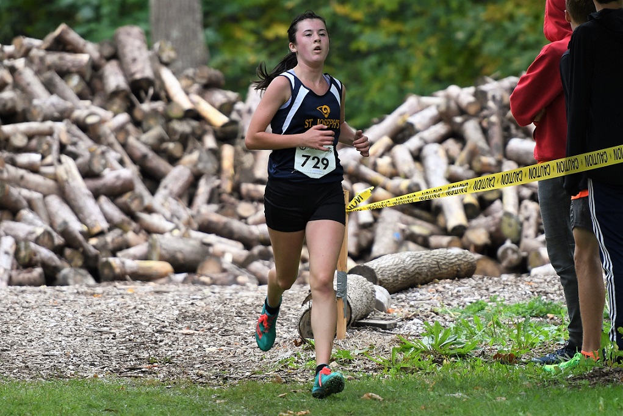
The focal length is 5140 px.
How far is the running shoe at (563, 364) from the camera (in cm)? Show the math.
Edge pixels: (544, 370), (582, 355)
Real span across the view: about 18.4 cm
Apparent span = sqrt((582 - 544)^2 + (370 - 355)^2) = 41 px
Depth = focal length * real span / apparent span = 5140 * 18.4 / 41 = 2306.7 cm
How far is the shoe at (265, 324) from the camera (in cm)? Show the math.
Edge pixels: (266, 298), (260, 349)
Real span across the view: about 21.5 cm
Apparent span = sqrt((266 - 260)^2 + (349 - 298)^2) = 51 px
Depth = focal length * real span / apparent span = 5140 * 21.5 / 51 = 2166.9 cm
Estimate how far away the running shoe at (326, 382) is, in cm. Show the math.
Edge pixels: (313, 382), (344, 382)
Real span across the view: about 12.7 cm
Apparent span = 344 - 313 = 31 px
Depth = focal length * real span / apparent span = 5140 * 12.7 / 31 = 2105.7 cm
